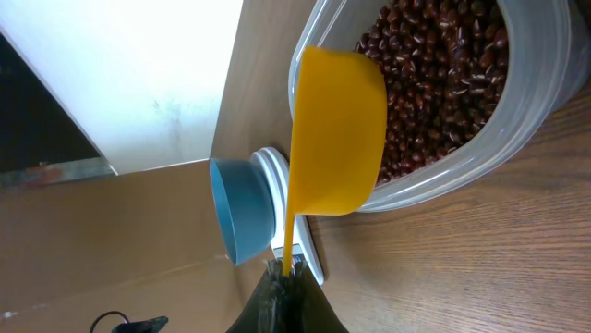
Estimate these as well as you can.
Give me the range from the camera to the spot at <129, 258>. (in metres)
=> 1.105
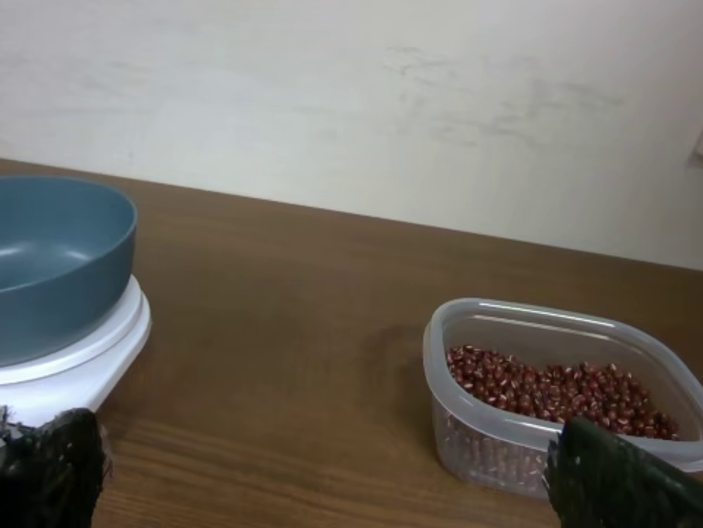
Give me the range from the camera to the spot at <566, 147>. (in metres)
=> 0.565
